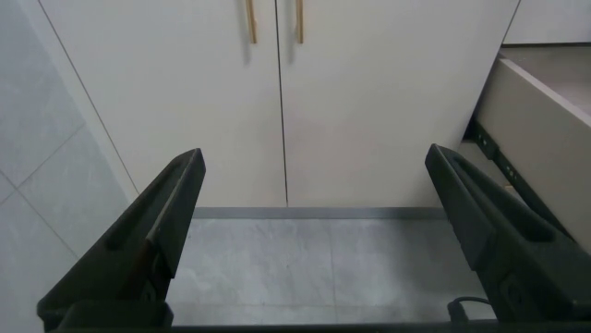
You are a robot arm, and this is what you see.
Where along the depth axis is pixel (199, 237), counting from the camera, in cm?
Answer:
Maybe 87.4 cm.
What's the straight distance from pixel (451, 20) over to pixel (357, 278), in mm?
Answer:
Around 609 mm, point to point.
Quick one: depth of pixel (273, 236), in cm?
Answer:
Around 87.8 cm.
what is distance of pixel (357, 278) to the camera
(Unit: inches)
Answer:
I'd say 30.7 in.
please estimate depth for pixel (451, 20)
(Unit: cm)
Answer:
50.3 cm or so.
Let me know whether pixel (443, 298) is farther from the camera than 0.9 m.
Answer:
no
